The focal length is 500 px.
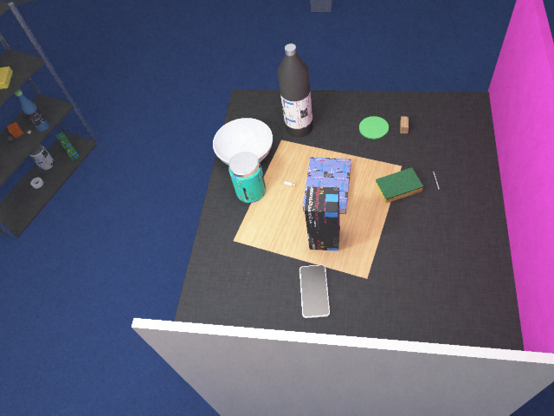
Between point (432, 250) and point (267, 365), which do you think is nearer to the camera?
point (267, 365)

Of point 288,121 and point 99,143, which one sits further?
point 99,143

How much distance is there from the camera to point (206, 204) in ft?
4.823

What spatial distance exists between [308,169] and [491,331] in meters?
0.648

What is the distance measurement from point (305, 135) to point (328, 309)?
0.585 metres

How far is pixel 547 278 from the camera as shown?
1016 mm

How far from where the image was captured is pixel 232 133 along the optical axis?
61.83 inches

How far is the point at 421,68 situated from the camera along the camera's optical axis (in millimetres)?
2775

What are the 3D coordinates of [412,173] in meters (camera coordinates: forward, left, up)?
(1.414, -0.385, 0.097)

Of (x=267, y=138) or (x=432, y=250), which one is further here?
(x=267, y=138)

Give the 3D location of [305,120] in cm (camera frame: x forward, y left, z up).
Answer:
(151.9, -8.8, 26.5)

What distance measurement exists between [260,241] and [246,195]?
139 mm

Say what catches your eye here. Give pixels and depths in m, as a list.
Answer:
- jar (247,177): 1.354 m
- bowl (242,139): 1.579 m
- sponge (399,185): 1.398 m
- bottle (295,94): 1.418 m

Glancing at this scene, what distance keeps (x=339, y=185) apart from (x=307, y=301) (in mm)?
353

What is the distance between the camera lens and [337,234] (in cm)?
126.1

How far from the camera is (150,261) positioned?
7.519 feet

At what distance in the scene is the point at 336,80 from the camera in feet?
9.196

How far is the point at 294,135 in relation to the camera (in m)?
1.568
